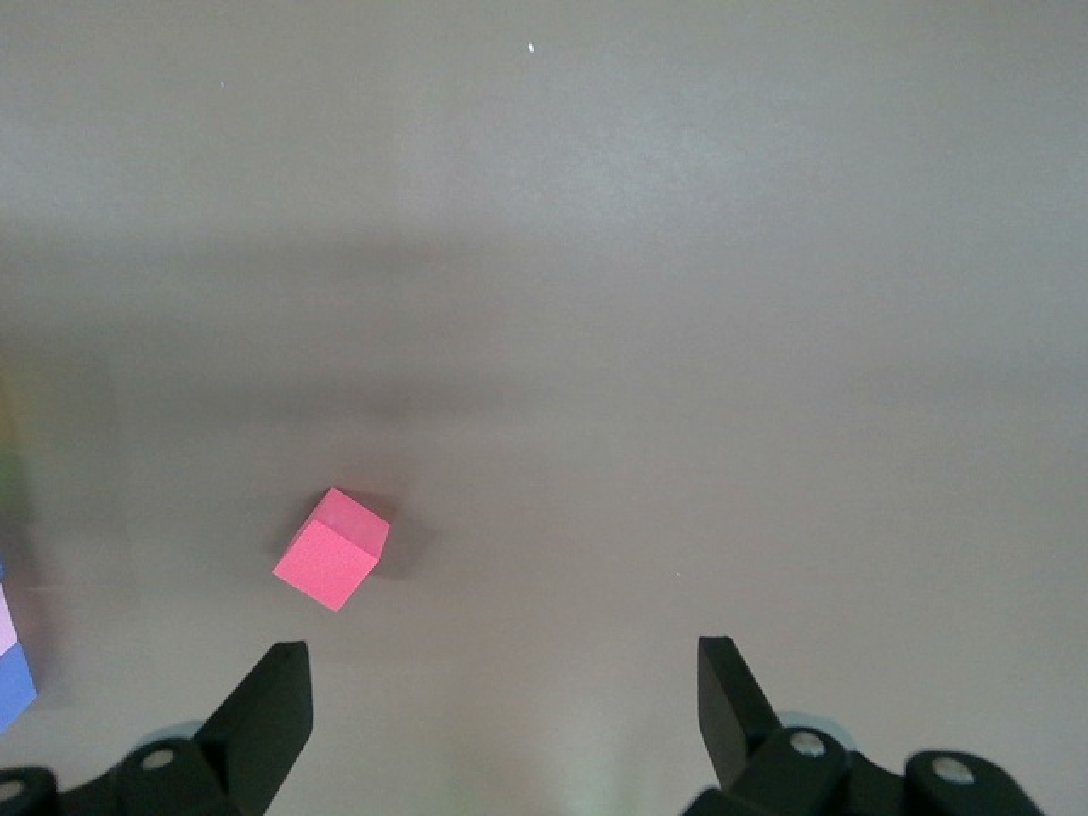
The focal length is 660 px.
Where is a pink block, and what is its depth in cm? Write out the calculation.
Pixel: (337, 544)
Opposite edges: (307, 593), (363, 508)
Size in pixels = √((363 − 307)² + (593 − 508)²) = 102 px
Physical size ≈ 7.9 cm
Distance from the camera = focal length × physical size / size in pixels = 660 × 7.9 / 102 = 51.1 cm
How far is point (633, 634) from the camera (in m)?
0.621
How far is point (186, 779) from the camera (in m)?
0.098
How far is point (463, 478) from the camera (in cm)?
56.3
